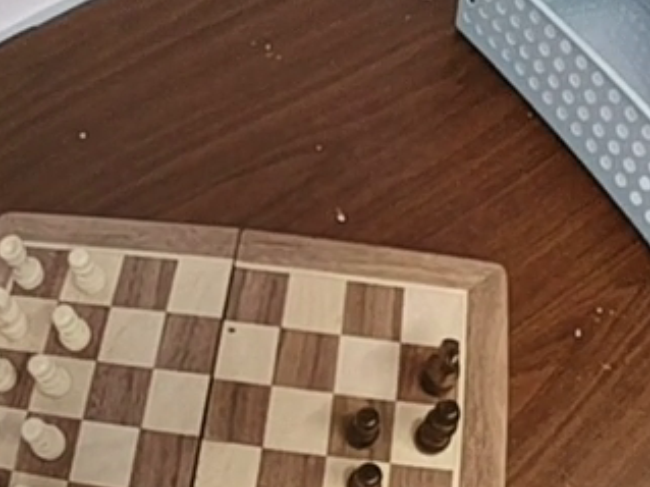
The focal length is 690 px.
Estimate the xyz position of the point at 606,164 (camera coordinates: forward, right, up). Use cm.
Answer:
(40.6, 17.5, 5.3)

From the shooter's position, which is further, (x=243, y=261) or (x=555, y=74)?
(x=555, y=74)

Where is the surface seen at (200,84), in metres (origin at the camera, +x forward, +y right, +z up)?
(0.456, -0.083, 0.109)

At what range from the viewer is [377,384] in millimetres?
322

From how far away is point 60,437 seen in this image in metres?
0.296

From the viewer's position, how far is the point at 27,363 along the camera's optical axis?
0.292 metres

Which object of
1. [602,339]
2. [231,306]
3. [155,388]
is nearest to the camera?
[155,388]

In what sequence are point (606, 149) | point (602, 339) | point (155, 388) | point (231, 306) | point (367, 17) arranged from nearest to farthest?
point (155, 388)
point (231, 306)
point (602, 339)
point (606, 149)
point (367, 17)

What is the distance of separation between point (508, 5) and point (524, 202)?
0.429 feet

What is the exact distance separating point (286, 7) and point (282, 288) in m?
0.256

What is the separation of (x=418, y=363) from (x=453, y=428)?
5.4cm

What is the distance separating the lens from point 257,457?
29.9 cm

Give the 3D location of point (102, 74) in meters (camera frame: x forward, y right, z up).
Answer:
(0.461, -0.155, 0.123)

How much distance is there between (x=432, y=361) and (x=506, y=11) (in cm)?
25.3

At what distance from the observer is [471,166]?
0.427m

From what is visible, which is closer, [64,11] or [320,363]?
[320,363]

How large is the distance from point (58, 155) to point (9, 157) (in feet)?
0.116

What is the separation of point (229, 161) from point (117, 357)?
0.150m

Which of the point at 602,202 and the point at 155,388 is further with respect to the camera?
the point at 602,202

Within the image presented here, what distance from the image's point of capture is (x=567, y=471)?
12.80 inches

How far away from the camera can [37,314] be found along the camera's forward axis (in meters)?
0.333

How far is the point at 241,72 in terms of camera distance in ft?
1.518

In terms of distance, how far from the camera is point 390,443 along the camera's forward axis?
306 millimetres
